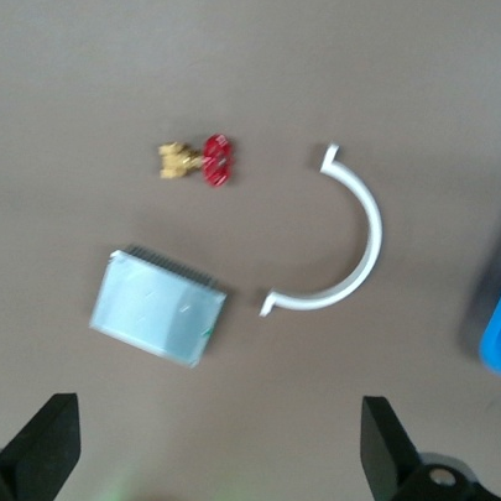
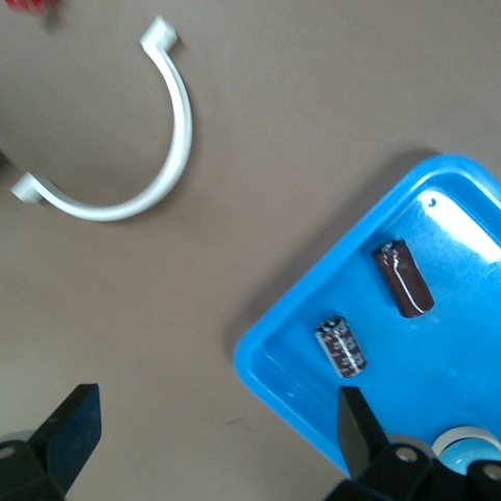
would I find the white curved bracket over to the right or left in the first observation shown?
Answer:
right
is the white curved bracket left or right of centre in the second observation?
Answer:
left
